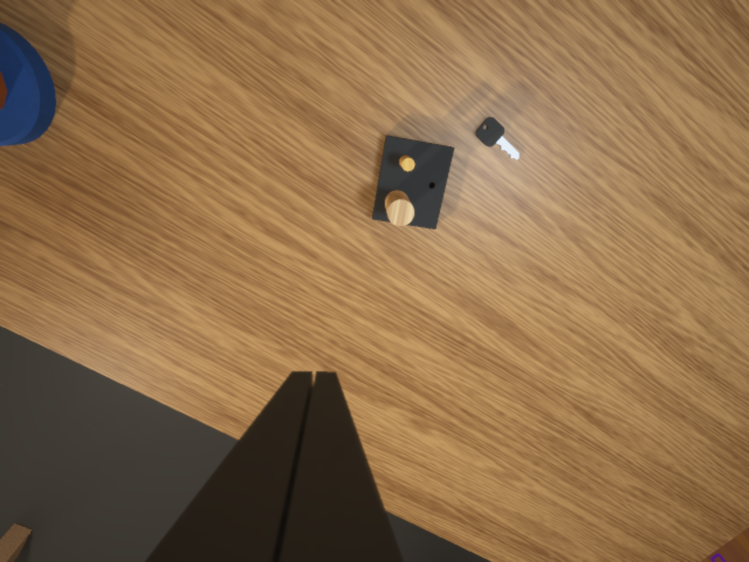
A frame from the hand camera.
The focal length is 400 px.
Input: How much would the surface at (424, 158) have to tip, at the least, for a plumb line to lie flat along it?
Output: roughly 90 degrees
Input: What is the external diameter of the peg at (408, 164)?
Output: roughly 10 mm
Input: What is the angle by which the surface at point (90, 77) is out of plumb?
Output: roughly 90 degrees
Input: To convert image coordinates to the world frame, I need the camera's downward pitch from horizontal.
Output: roughly 68 degrees
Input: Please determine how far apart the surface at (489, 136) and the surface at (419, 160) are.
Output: roughly 62 mm
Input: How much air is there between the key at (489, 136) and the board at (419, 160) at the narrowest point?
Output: roughly 21 mm
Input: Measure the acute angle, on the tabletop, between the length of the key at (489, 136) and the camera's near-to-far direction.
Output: roughly 47 degrees
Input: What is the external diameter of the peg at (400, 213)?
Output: roughly 20 mm
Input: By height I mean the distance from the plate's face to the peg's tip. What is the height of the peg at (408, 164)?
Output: roughly 25 mm
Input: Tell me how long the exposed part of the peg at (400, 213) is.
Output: roughly 42 mm
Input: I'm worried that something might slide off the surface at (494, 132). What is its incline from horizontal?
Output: roughly 0 degrees
